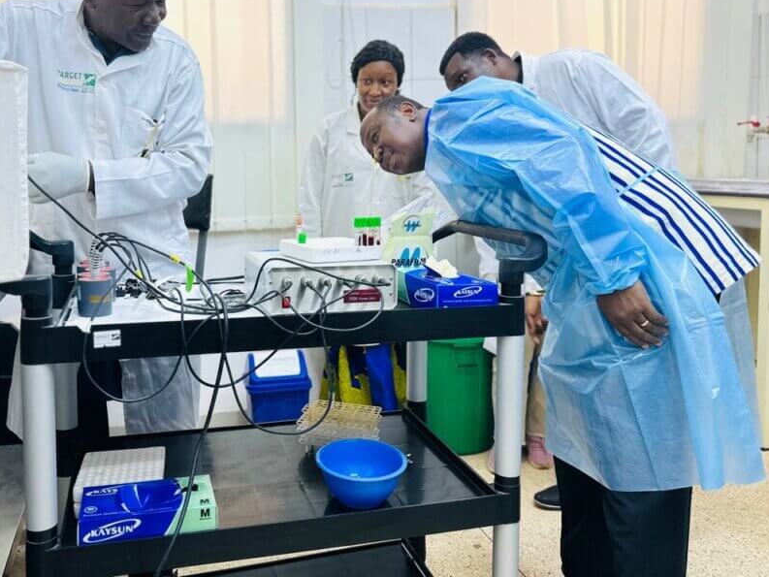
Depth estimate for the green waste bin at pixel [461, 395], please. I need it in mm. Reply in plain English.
From the viewpoint of this photo, the green waste bin at pixel [461, 395] is 2889 mm away.
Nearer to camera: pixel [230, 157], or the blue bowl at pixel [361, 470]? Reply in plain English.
In the comparison between pixel [230, 157] and the blue bowl at pixel [361, 470], the closer to the camera is the blue bowl at pixel [361, 470].
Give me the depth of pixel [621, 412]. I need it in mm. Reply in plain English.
In camera coordinates, pixel [621, 412] has a depth of 1692 mm.
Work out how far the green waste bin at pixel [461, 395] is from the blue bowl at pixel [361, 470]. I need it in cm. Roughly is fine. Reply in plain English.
The green waste bin at pixel [461, 395] and the blue bowl at pixel [361, 470] are 130 cm apart.
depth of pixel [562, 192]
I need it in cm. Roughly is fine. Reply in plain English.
The camera is separated from pixel [562, 192] by 160 cm.
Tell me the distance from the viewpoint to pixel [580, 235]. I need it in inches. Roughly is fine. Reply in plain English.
The range from the camera to pixel [580, 235] is 63 in.
